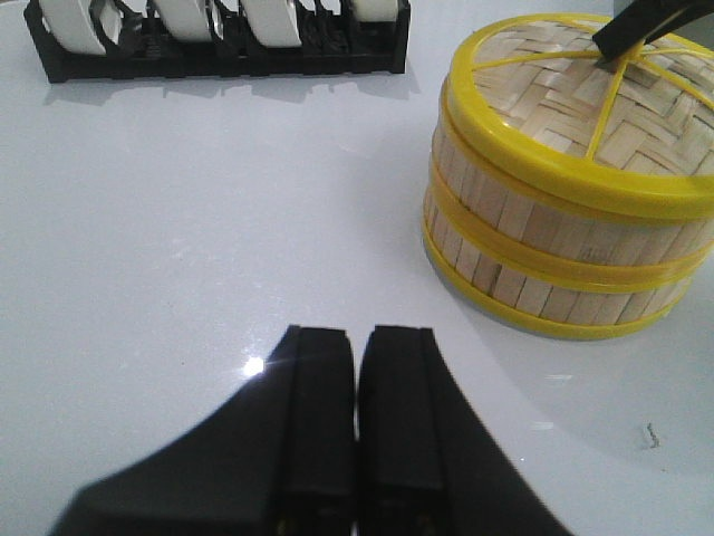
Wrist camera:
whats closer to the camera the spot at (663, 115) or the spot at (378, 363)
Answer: the spot at (378, 363)
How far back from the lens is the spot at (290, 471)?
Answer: 2.9 inches
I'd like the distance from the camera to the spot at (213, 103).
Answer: 23.5 inches
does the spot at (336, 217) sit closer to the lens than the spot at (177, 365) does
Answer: no
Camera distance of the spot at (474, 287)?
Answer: 16.1 inches
